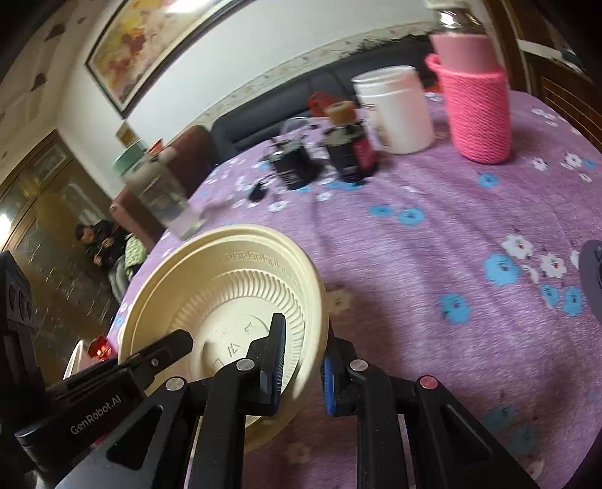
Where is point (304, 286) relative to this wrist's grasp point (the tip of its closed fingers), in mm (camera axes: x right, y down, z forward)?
(2, -24, -26)

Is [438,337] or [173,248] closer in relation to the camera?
[438,337]

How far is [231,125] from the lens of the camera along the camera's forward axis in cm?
133.0

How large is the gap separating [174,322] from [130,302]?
1.033ft

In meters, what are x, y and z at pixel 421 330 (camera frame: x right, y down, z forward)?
(0.079, 0.045, 0.127)

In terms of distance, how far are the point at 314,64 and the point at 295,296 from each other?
158.6 cm

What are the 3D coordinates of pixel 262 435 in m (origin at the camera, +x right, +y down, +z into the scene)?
(-0.014, 0.069, 0.071)

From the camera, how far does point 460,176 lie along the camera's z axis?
0.600 feet

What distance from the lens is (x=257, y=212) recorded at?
1.069ft

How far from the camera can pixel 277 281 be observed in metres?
0.14

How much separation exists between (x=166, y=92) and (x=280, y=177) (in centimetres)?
195.4

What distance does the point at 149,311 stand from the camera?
0.14 meters

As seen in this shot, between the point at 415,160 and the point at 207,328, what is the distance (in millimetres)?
278

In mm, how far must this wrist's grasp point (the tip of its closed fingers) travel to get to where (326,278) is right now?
69

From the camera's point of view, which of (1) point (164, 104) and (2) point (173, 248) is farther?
(1) point (164, 104)

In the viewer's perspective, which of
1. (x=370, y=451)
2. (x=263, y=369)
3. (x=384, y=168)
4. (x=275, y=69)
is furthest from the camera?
(x=275, y=69)

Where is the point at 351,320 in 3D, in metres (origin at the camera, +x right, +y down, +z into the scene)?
(0.039, 0.043, 0.158)

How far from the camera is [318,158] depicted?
0.33m

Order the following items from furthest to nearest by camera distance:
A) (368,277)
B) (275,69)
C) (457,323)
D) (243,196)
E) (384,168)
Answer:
(275,69) > (243,196) > (384,168) > (368,277) > (457,323)

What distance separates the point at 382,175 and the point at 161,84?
208.5cm

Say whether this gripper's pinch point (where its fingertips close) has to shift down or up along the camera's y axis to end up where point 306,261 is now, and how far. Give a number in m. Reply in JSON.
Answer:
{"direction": "up", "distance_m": 0.035}

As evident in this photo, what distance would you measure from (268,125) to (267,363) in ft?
4.87

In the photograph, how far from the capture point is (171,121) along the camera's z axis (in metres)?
1.55

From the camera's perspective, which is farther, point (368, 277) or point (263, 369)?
point (368, 277)

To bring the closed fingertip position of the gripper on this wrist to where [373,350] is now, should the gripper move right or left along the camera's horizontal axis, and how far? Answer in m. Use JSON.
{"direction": "right", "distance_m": 0.048}

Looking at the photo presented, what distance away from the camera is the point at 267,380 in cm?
7.2

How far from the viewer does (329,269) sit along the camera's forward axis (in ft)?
0.64
